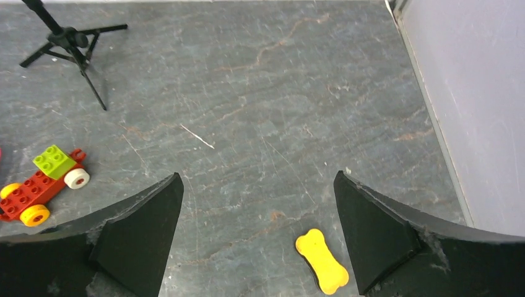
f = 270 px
Q: Suppose a robot labels objects in order along a horizontal pass, and the yellow eraser gets an earlier label than the green cube near (x=53, y=162). Did it start at the left or right?
A: right
Q: Is the strip of image to the left of the green cube near (x=53, y=162) wider than the strip to its right?
A: no
